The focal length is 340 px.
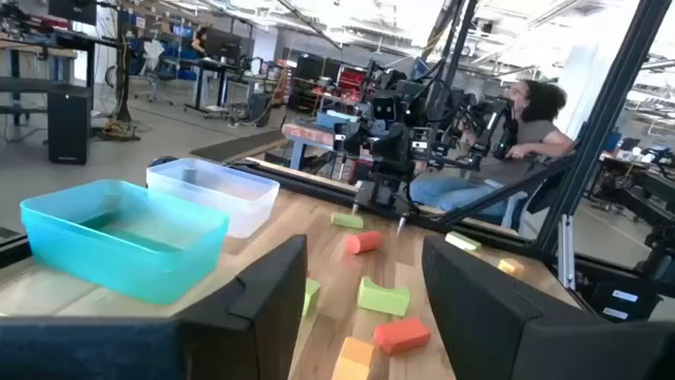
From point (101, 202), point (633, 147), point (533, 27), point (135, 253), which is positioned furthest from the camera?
point (533, 27)

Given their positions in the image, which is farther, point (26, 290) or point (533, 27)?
point (533, 27)

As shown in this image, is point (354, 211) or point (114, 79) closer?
point (354, 211)

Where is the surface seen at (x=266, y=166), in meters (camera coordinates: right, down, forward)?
(-0.190, -0.069, 0.887)

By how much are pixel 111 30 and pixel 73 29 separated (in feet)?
1.52

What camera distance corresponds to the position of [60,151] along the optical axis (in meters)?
2.83

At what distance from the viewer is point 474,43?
430.8 cm

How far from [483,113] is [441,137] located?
0.382 feet

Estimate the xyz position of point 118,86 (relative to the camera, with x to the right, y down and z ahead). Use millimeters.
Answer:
(-2541, -1229, 3887)

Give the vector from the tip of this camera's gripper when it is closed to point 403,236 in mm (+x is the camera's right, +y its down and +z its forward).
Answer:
(118, 69, 577)

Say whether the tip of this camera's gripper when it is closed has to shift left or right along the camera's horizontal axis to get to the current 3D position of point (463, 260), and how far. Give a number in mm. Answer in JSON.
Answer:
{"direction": "right", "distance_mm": 21}

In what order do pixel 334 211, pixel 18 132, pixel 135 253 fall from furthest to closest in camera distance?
pixel 18 132, pixel 334 211, pixel 135 253

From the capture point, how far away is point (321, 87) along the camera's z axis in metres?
4.46

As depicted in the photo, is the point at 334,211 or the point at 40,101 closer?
the point at 334,211

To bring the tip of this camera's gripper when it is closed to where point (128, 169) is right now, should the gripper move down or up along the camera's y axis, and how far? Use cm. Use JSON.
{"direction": "up", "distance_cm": 22.7}

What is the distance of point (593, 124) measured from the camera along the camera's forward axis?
64.5cm

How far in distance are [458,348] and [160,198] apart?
454mm

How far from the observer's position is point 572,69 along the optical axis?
12.864ft

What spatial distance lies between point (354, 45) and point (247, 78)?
4.899 feet

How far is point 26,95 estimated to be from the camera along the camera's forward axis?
3.30 meters

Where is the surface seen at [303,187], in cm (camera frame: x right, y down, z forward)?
(-8.6, -1.3, 80.3)

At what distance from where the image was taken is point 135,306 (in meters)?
0.34

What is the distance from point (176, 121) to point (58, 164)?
1953mm

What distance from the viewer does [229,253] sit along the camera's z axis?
47.8 centimetres

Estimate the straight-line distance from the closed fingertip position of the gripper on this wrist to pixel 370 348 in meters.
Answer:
0.24

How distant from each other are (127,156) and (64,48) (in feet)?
3.94

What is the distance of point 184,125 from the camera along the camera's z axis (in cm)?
459.5
